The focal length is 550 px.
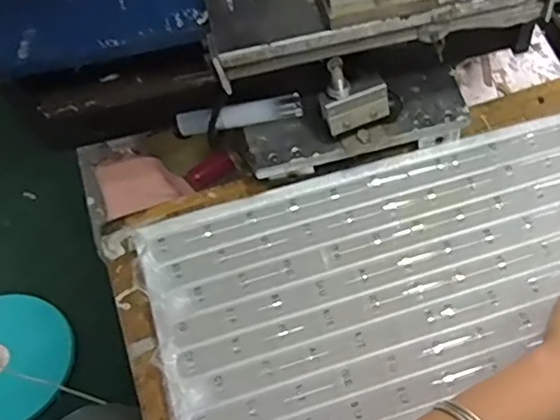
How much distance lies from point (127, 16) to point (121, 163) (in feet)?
0.60

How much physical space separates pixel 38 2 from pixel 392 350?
1.250 feet

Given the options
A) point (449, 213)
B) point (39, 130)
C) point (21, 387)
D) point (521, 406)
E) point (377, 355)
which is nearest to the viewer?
point (521, 406)

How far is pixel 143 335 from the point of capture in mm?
485

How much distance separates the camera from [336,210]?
49.7 centimetres

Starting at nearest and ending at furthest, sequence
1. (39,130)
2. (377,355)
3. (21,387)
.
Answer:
(377,355) < (39,130) < (21,387)

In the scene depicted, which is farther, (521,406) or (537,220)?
(537,220)

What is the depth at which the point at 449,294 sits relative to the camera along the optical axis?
433mm

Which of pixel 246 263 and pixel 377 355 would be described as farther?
pixel 246 263

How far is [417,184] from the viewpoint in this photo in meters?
0.50

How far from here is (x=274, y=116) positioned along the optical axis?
1.716 feet

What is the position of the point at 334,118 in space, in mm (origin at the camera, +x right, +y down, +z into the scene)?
(48, -74, 478)

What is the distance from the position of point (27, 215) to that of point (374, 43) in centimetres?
114.1

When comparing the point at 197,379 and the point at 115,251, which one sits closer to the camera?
the point at 197,379

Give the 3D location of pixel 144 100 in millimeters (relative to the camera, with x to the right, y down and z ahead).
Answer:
(-104, -85, 515)

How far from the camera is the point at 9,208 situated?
55.34 inches

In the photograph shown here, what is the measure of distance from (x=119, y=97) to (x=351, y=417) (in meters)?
0.32

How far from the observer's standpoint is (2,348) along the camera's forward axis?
1.18 metres

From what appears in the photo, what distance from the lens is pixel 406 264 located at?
45.5 cm

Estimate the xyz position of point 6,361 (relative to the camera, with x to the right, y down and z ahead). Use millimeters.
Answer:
(-502, 295, 1155)

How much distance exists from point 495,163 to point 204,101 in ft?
0.85

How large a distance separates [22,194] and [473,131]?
1160mm

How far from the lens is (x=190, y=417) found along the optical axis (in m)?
0.43
